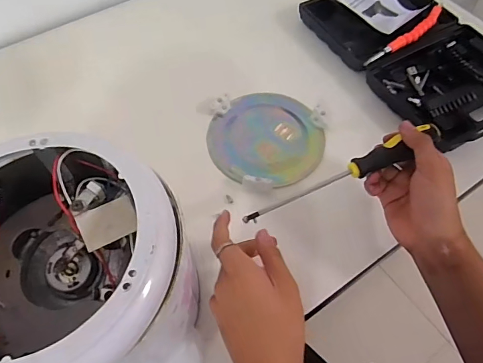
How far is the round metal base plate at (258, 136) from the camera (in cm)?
57.2
